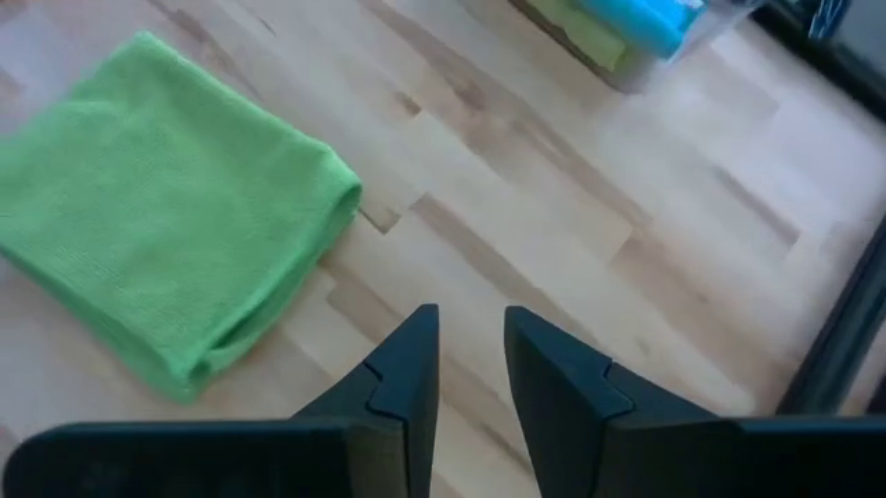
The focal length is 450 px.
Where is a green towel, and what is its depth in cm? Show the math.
Pixel: (180, 205)
Edge pixels: (56, 103), (284, 306)
Apparent size = sqrt((284 - 56)**2 + (306 - 103)**2) = 305 px
True size ~ 18.8 cm
Depth = focal length * true size / apparent size = 450 * 18.8 / 305 = 27.7 cm
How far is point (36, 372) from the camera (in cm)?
25.1
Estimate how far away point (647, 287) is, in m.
0.315
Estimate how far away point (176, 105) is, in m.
0.284
